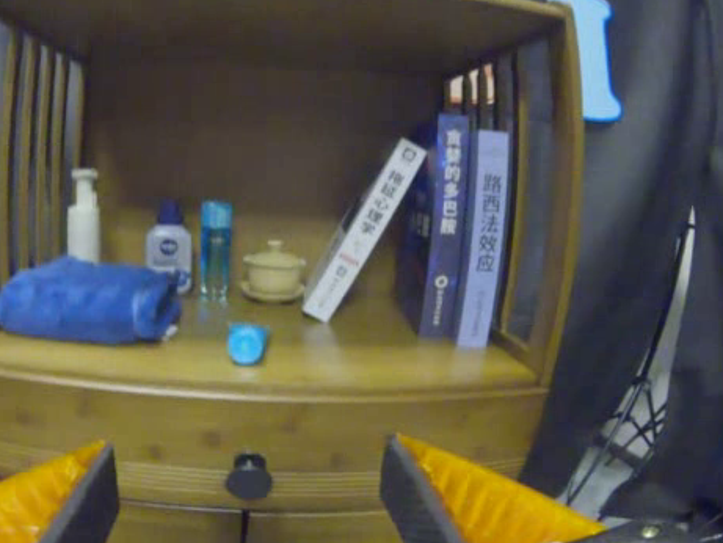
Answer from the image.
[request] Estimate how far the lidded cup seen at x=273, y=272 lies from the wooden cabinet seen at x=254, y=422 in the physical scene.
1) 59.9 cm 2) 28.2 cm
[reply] 2
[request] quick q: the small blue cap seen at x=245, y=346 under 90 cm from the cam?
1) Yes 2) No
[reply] 1
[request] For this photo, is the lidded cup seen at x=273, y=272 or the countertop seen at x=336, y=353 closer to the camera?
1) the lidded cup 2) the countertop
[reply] 2
